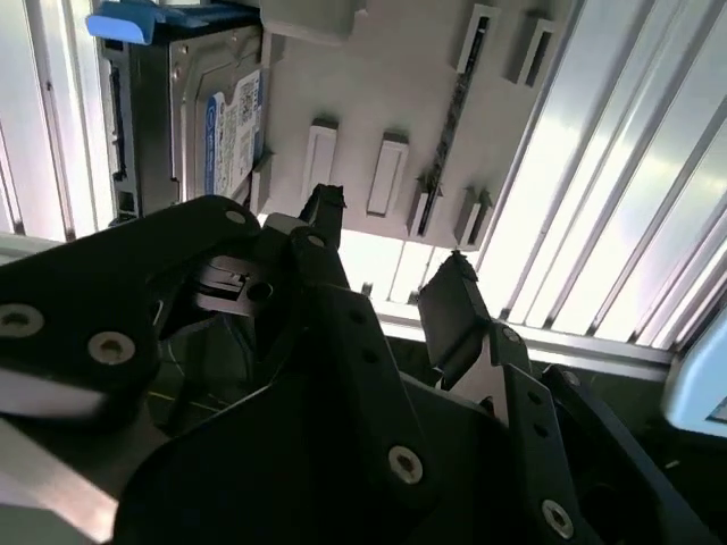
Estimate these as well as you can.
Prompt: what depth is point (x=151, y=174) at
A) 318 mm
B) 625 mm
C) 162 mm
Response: C)

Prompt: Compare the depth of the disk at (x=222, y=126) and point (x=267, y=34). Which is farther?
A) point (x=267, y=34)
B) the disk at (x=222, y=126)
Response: A)

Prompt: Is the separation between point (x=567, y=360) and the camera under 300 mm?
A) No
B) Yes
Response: A)

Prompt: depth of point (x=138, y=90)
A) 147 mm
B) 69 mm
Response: A)

